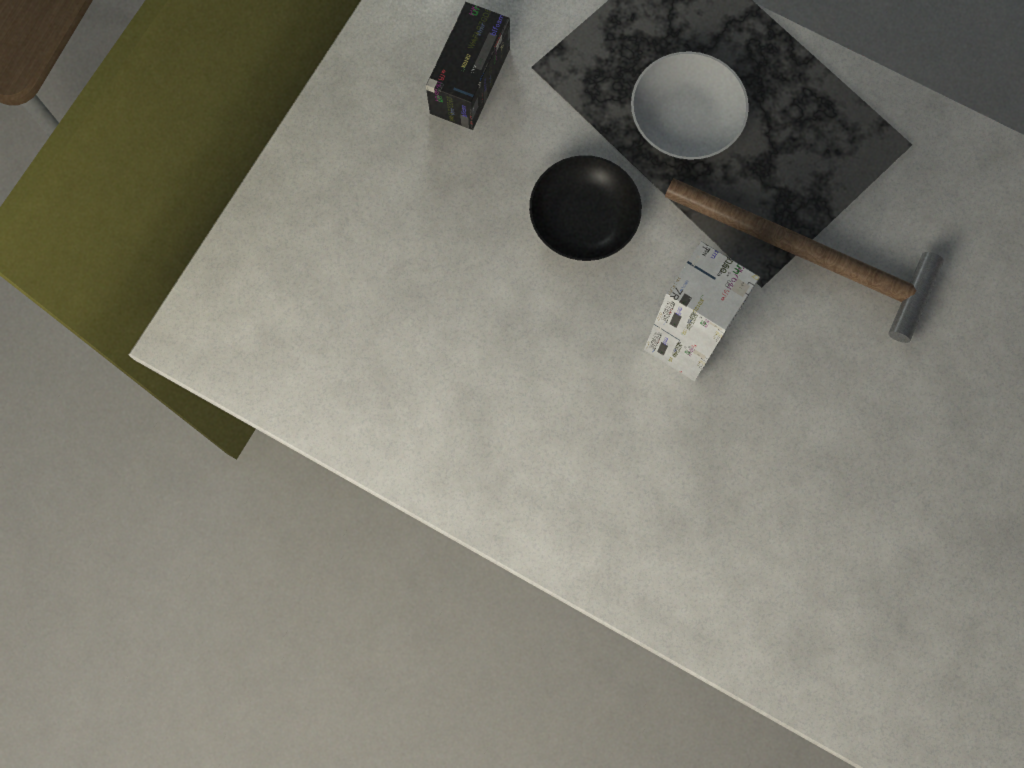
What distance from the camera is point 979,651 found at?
1.38 metres

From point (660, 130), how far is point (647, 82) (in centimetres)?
6.2

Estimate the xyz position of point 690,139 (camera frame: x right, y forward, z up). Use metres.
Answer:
(0.221, 1.515, 0.303)

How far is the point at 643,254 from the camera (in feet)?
4.88

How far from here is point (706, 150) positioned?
4.918ft

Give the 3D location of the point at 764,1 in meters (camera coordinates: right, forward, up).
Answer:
(0.512, 2.476, 0.775)

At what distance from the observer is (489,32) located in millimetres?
1473

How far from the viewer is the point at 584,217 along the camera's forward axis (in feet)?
4.90

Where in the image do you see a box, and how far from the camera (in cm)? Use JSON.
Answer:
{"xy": [468, 65], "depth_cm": 146.3}

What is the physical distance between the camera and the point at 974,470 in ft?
4.67

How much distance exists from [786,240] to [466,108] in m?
0.42

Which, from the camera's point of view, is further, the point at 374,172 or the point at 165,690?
the point at 165,690

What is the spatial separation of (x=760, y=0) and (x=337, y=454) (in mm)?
1529

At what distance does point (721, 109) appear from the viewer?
1.52 m

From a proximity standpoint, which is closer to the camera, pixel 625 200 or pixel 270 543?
pixel 625 200

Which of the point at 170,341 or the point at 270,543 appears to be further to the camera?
the point at 270,543

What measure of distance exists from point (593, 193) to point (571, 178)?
0.03m

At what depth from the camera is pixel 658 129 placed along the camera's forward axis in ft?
4.98
